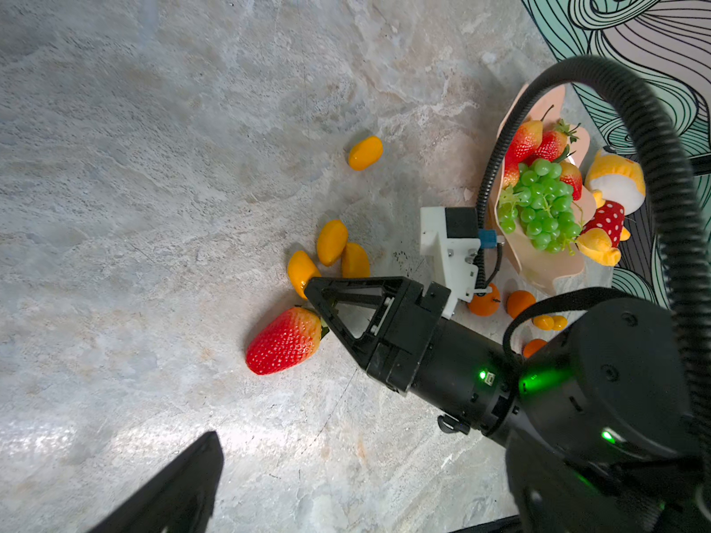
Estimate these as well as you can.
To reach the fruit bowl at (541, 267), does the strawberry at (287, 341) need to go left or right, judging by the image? Right.
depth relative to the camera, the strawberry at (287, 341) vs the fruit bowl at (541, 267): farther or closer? Closer.
